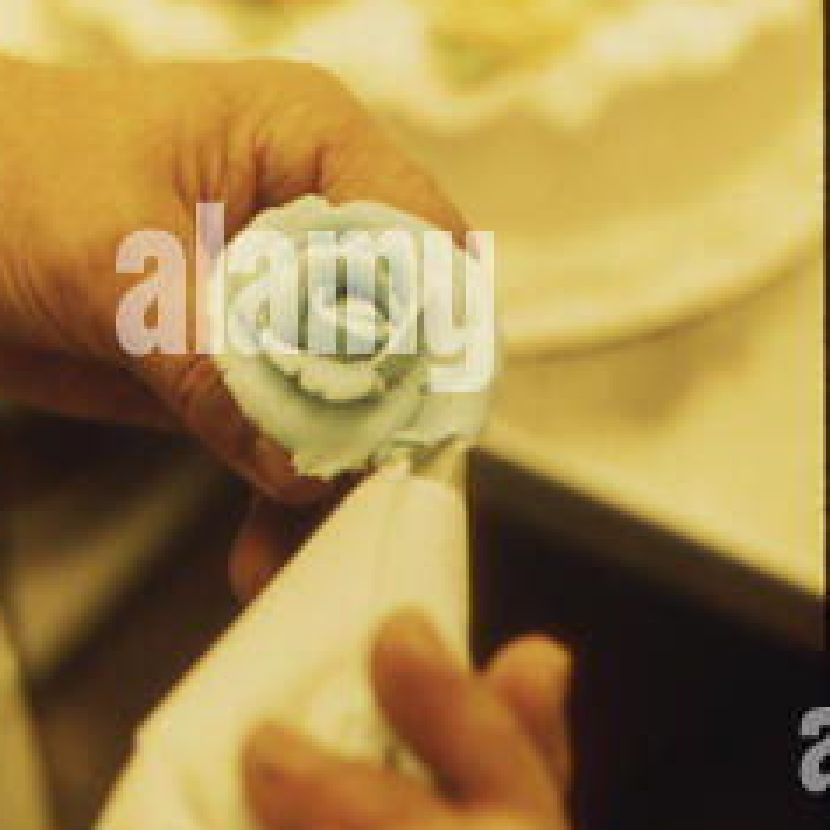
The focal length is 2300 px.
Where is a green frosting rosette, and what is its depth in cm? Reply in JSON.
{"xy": [355, 334], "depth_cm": 45.5}
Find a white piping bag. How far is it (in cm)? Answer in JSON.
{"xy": [299, 688], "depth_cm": 44.8}
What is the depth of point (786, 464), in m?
0.665
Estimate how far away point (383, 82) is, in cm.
67.8
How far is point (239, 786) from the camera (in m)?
0.434
